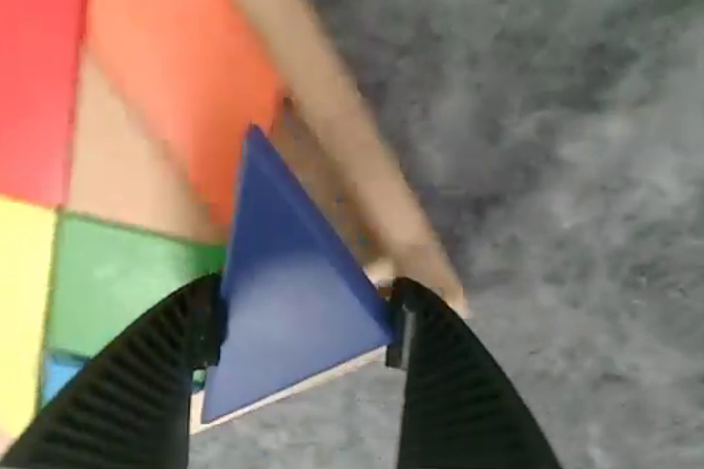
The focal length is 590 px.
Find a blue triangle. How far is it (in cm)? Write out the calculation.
Location: (307, 311)
Edge pixels: (223, 273), (380, 297)
Span in pixels = sqrt((380 - 223)^2 + (297 - 273)^2) = 159 px
True span ≈ 3.0 cm
Distance = focal length * true span / span in pixels = 590 * 3.0 / 159 = 11.1 cm
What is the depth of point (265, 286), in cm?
11.1
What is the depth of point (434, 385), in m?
0.094
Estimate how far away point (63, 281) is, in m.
0.128
